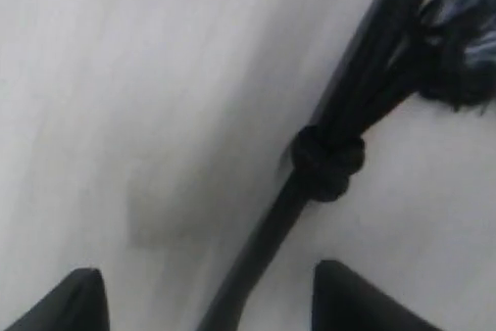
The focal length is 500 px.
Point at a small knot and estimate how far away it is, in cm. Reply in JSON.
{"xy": [326, 170], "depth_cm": 12.0}
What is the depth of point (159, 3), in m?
0.123
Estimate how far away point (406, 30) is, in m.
0.113
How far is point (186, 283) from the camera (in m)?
0.151
